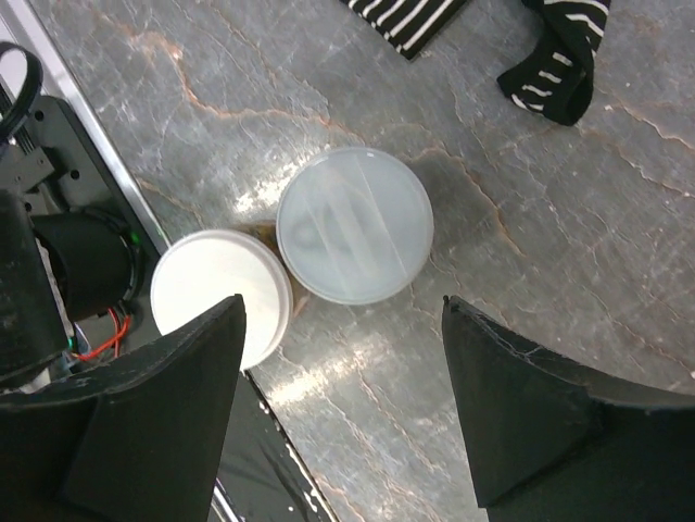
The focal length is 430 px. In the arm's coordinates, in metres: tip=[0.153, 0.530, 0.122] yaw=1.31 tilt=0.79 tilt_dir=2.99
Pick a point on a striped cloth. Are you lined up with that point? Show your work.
Striped cloth: pixel (408, 22)
Where the gripper would land, going straight down: (352, 291)
Gap right in the image ≈ 0.025 m
Gap up in the image ≈ 0.134 m
Image right, in the arm's axes = (cos(yaw), sin(yaw)) = (cos(1.31), sin(1.31)) = (0.258, 0.966)
Image up, in the arm's axes = (-sin(yaw), cos(yaw)) = (-0.966, 0.258)
Move = gap right × image right + gap up × image up = 0.025 × (0.258, 0.966) + 0.134 × (-0.966, 0.258) = (-0.123, 0.059) m
Goal = tip + move = (0.153, 0.530) + (-0.123, 0.059) = (0.030, 0.589) m
Distance to move = √((-0.123)² + 0.059²) = 0.136 m
Lined up (within 0.02 m)? 0.136 ≥ 0.02, so no
